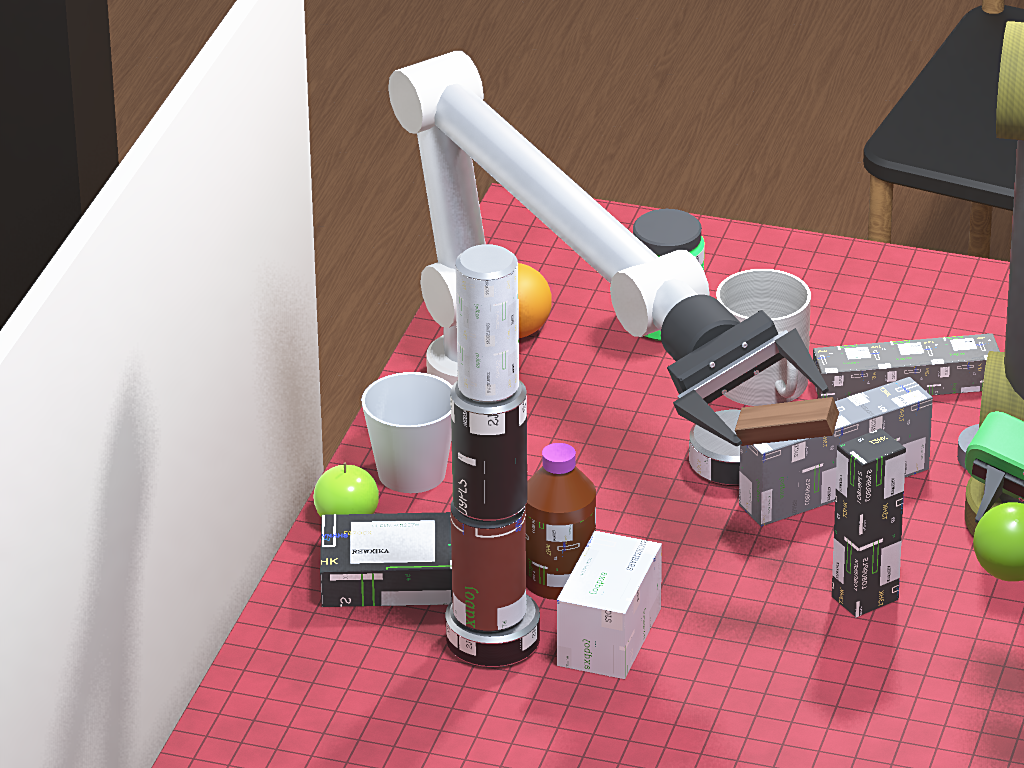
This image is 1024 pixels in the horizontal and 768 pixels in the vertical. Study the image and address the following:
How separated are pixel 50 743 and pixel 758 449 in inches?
28.86

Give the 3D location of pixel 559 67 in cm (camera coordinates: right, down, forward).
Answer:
(6.8, -45.2, 643.1)

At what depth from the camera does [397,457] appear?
4.227 meters

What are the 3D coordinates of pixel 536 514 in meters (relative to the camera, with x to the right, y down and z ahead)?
(0.022, 0.118, 4.071)

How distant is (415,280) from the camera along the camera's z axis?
597.5 cm

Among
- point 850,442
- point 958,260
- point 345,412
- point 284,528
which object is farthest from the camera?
point 345,412

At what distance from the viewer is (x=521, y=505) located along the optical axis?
3956 millimetres

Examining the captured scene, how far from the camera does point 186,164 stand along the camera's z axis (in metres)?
4.395

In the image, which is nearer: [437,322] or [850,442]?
[850,442]

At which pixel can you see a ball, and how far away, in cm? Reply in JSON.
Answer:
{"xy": [1001, 542], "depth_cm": 376.0}

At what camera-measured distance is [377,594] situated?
13.463ft

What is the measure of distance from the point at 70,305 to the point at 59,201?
124.2 cm

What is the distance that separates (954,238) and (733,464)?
186.5 centimetres

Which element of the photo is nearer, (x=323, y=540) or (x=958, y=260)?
(x=323, y=540)

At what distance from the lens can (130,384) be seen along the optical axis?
4338 millimetres

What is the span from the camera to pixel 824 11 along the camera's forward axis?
6556 millimetres

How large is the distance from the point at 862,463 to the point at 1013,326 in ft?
0.653

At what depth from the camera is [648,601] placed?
405.2 centimetres
